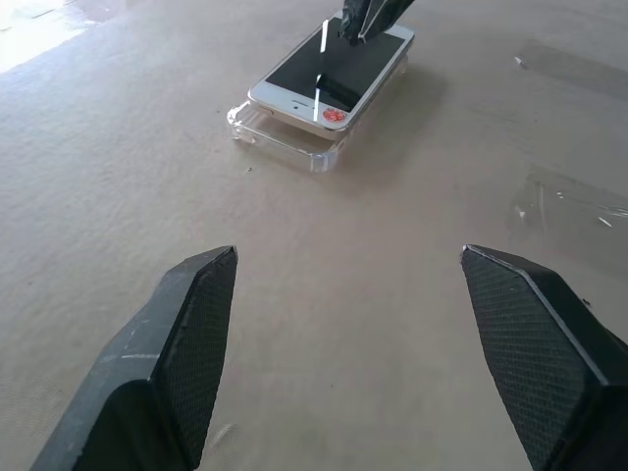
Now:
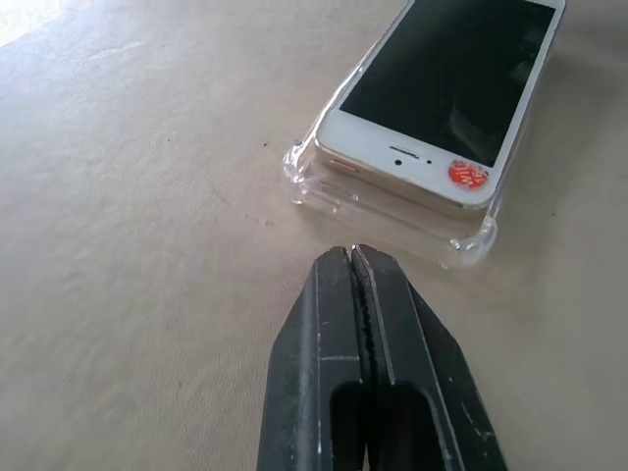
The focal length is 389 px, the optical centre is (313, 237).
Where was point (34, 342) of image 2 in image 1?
[87, 201]
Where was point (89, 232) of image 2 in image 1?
[114, 152]
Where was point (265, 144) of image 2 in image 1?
[218, 111]
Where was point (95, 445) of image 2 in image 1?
[123, 240]
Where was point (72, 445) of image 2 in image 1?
[111, 240]
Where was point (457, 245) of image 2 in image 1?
[324, 163]
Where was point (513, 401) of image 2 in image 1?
[338, 228]
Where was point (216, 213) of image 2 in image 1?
[187, 145]
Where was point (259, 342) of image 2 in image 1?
[209, 202]
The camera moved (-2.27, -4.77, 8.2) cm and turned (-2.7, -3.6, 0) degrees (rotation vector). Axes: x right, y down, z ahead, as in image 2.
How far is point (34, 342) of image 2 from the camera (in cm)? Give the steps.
Match in image 1: (87, 201)
Lens distortion: small
Without the rotation = (87, 201) rotated by (2.7, 3.6, 0) degrees = (117, 184)
Shift in y = 184 − 342 = -158 px
Pixels from centre = 184 − 237 = -53 px
Depth = (focal length × move down − pixels from centre × move ahead) / shift = (389 × (-4.77) − (-53) × 8.2) / (-158) = (-1855.53 − (-434.6)) / (-158) = -1420.93 / (-158) = 9.0 cm
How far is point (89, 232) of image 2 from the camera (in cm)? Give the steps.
Match in image 1: (114, 152)
Lens distortion: small
Without the rotation = (114, 152) rotated by (2.7, 3.6, 0) degrees = (142, 135)
Shift in y = 135 − 232 = -97 px
Pixels from centre = 135 − 237 = -102 px
Depth = (focal length × move down − pixels from centre × move ahead) / shift = (389 × (-4.77) − (-102) × 8.2) / (-97) = (-1855.53 − (-836.4)) / (-97) = -1019.13 / (-97) = 10.5 cm
